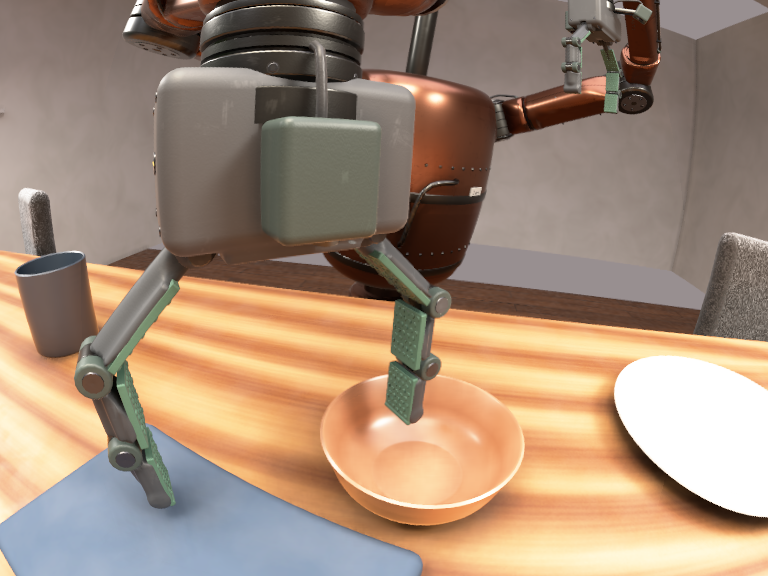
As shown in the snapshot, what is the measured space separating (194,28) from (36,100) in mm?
3156

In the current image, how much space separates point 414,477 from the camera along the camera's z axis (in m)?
0.222

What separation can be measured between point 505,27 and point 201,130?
180.55 inches

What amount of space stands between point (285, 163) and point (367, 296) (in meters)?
0.896

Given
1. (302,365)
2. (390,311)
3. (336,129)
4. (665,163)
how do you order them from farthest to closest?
1. (665,163)
2. (390,311)
3. (302,365)
4. (336,129)

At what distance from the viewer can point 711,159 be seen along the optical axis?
302.5cm

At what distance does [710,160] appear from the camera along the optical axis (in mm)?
3046

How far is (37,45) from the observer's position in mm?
1657

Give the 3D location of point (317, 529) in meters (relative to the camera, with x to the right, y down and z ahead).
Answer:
(-0.032, 0.117, 0.160)

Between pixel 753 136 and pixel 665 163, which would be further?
pixel 665 163

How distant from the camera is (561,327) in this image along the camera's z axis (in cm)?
45.8

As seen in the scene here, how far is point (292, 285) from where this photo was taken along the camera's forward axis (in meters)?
2.762

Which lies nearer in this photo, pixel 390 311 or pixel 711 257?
pixel 390 311

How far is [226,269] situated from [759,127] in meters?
5.077

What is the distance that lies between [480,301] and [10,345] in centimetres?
261.3

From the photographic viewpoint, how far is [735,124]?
8.242 ft

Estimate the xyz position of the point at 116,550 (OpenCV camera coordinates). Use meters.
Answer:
(-0.128, 0.125, 0.122)

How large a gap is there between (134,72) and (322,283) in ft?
9.392

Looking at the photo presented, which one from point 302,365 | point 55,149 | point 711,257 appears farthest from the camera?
point 711,257

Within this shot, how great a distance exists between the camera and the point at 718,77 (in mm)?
2644

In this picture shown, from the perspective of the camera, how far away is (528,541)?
0.179 m

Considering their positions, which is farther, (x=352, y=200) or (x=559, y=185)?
(x=559, y=185)

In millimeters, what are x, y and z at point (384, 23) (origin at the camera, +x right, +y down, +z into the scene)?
(6, -2984, 3651)
